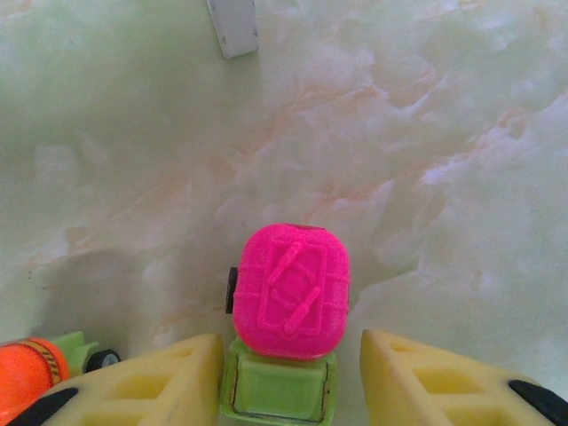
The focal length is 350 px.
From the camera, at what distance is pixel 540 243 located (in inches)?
4.28

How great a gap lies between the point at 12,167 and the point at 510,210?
0.161 m

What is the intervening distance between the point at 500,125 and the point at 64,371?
0.144 m

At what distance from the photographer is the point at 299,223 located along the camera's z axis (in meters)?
0.109

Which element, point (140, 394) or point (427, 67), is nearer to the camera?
point (140, 394)

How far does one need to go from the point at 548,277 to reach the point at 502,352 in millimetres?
28

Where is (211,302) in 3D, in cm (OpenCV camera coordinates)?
(-2.3, 2.7, 10.5)

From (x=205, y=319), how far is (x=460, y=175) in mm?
93

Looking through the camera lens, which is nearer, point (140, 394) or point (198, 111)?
point (140, 394)

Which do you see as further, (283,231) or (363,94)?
(363,94)

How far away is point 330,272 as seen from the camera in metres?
0.075

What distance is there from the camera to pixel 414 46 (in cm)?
11.9

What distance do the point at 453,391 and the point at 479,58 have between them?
10.8 cm

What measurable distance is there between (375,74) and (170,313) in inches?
4.03

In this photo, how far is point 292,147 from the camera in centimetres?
11.3

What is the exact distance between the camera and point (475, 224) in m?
0.109

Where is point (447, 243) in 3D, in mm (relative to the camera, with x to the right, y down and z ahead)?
(51, 9, 108)

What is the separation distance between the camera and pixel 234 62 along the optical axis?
0.117 m

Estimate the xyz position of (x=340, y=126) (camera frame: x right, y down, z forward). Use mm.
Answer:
(18, -29, 114)

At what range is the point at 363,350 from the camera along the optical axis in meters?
0.091

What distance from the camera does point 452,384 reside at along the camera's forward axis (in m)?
0.068
